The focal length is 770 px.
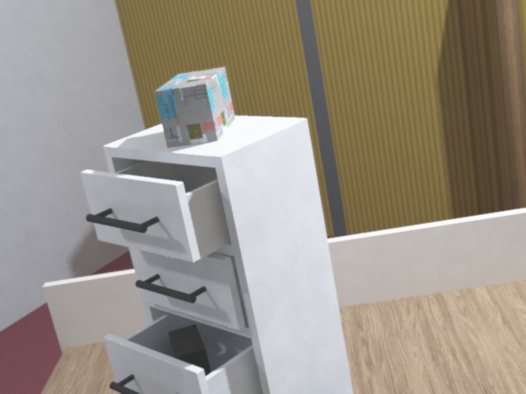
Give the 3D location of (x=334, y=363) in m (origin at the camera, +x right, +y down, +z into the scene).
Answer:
(0.107, 0.250, 1.162)

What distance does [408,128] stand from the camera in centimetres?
374.1

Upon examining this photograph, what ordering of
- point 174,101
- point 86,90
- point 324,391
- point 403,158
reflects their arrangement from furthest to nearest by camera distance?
1. point 86,90
2. point 403,158
3. point 324,391
4. point 174,101

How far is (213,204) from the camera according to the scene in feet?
3.25

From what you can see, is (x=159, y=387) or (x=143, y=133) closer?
(x=159, y=387)

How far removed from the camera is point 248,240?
100.6cm

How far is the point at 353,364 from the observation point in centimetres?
140.0

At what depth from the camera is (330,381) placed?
1160mm

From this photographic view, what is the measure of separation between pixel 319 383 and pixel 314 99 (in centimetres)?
130.6

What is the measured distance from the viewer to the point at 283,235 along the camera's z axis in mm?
1053

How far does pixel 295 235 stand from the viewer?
1071mm

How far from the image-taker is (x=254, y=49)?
13.272 ft

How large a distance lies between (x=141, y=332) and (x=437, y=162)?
109.05 inches

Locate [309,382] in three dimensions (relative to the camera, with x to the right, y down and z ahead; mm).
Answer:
(67, 269, 1124)

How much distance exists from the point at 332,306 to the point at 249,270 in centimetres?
19.1

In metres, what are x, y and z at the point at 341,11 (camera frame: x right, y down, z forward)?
(0.375, -0.886, 3.706)

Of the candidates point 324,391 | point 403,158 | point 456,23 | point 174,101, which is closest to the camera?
point 174,101

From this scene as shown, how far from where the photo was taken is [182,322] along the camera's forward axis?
4.053 feet

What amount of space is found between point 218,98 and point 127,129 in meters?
3.56

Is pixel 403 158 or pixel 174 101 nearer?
pixel 174 101

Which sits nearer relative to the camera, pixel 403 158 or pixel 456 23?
pixel 456 23

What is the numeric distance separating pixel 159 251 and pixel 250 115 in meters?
3.24

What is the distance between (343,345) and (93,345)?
2.262 ft
